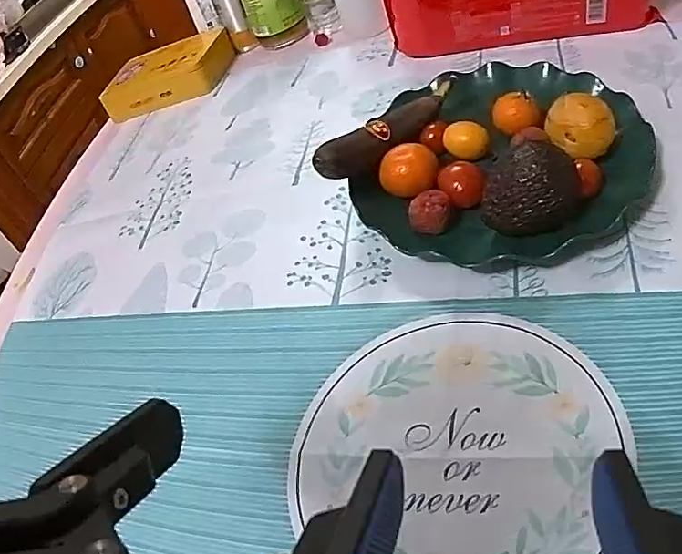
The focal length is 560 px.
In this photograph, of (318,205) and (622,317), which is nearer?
(622,317)

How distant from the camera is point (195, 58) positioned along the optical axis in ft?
2.185

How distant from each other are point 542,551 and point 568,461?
0.175ft

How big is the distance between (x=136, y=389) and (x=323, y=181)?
0.235 meters

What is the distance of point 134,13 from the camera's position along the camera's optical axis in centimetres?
177.0

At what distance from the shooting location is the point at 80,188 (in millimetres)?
663

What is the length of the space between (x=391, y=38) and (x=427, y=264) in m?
0.366

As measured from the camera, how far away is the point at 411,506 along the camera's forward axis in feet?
0.954

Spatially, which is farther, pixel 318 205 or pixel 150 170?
pixel 150 170

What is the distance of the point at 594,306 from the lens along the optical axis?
12.82 inches

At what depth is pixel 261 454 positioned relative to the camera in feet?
1.130

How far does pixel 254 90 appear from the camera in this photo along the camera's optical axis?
64.8 cm

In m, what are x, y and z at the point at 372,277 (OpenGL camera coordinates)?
(0.023, 0.000, -0.401)

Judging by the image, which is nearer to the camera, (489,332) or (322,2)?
(489,332)

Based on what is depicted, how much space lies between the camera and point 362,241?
0.427 meters

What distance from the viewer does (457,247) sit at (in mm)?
377

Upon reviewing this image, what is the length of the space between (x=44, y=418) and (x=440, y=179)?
396 millimetres

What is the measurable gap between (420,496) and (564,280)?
0.169m

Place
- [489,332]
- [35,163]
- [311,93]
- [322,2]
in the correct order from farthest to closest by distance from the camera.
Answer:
[35,163], [322,2], [311,93], [489,332]

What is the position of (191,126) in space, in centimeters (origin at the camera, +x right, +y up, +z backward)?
(-18.9, 18.0, -64.5)

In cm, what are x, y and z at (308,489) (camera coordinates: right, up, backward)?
(-2.4, -12.6, -31.9)

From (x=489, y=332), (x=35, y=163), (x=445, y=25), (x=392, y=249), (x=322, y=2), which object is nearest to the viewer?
(x=489, y=332)

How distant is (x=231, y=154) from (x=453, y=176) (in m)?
0.271
